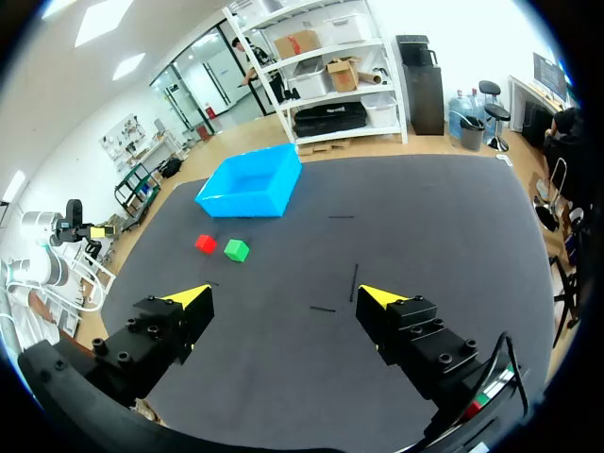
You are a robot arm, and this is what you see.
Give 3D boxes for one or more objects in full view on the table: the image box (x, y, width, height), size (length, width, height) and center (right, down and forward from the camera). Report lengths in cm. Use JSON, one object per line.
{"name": "green cube", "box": [225, 239, 24, 23], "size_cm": [3.7, 3.3, 2.8], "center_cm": [-11.9, 5.0, 35.9]}

